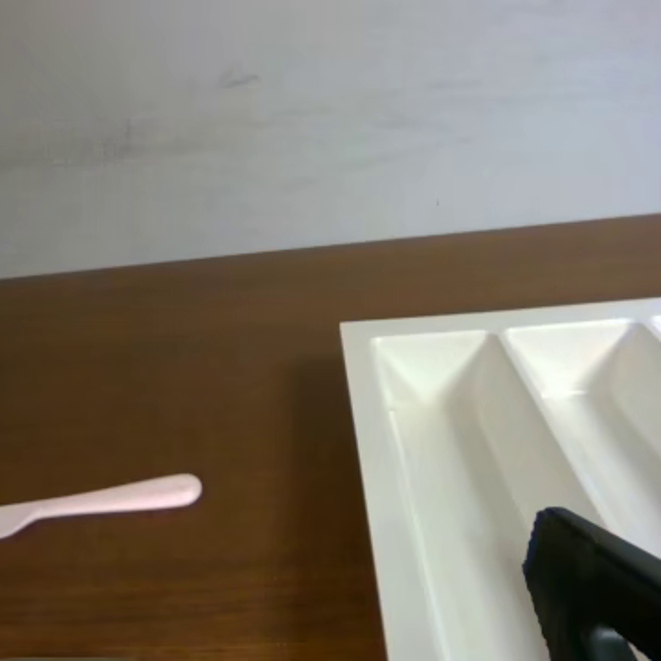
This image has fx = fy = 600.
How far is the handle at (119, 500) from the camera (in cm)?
33.1
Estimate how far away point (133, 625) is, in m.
0.266
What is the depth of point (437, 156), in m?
0.560
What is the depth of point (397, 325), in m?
0.366
